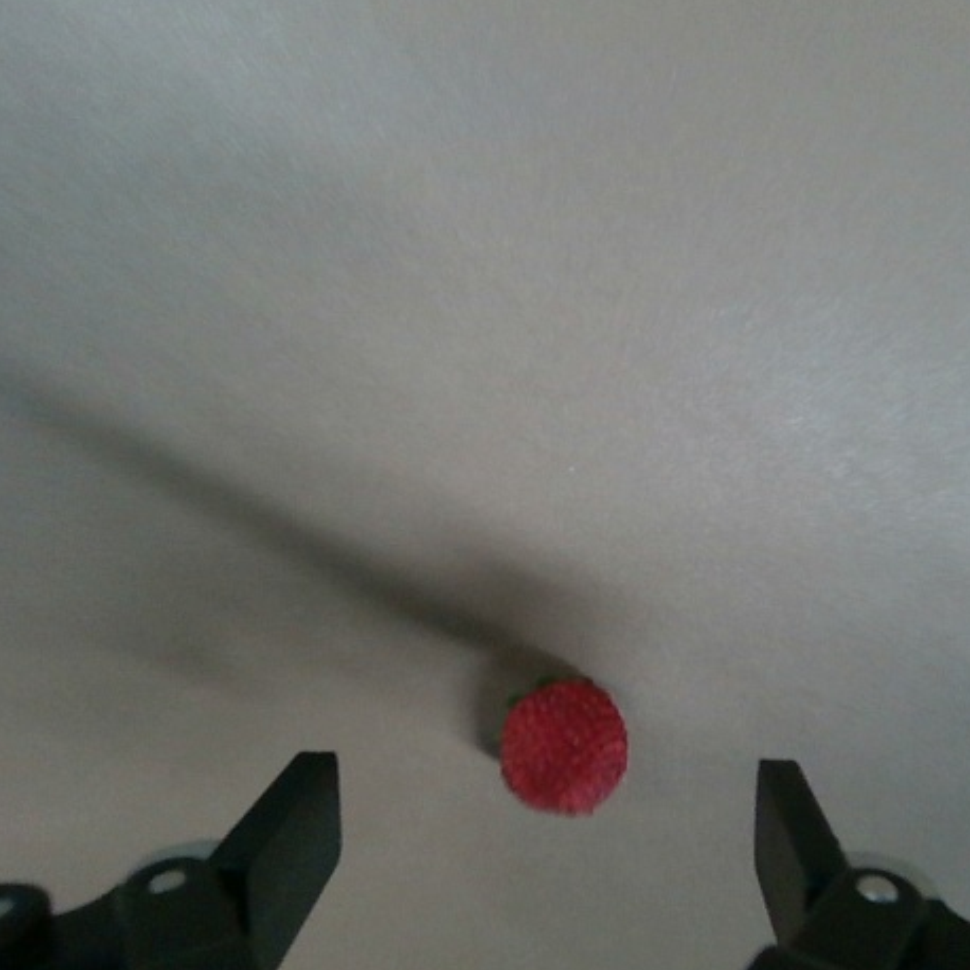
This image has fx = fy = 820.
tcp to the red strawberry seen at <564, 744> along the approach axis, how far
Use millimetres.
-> 21 millimetres
